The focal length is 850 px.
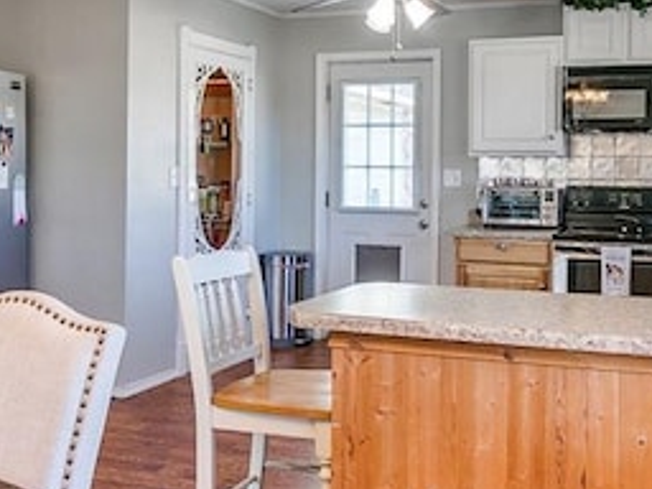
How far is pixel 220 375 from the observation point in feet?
17.5

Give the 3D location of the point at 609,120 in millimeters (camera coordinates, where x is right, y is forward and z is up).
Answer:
(1739, 5095, 761)

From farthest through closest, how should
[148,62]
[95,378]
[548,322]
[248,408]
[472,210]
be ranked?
[472,210] → [148,62] → [248,408] → [548,322] → [95,378]

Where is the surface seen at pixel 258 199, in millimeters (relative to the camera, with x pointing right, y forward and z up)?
(-477, 6091, 329)

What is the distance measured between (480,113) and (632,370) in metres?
3.79

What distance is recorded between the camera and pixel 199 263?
102 inches

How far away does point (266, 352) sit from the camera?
2.71 m

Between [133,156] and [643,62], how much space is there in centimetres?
309

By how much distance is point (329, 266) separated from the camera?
20.8 ft

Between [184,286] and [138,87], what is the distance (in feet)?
8.53

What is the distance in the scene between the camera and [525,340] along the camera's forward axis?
1.91 meters

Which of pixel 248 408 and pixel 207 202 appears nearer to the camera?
pixel 248 408

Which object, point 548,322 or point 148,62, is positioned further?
point 148,62

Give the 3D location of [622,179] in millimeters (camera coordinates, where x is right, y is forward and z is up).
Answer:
(1955, 5500, 434)

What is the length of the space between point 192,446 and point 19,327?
2.36 m

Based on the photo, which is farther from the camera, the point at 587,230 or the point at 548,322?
the point at 587,230

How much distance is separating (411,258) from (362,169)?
0.75m

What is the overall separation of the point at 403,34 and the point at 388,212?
4.19 feet

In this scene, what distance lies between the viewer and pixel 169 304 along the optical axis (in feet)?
16.7

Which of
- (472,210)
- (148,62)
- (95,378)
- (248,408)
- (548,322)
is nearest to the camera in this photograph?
(95,378)

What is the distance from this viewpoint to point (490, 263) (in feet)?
17.1

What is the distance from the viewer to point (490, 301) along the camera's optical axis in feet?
7.39

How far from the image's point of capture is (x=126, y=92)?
4.64 metres
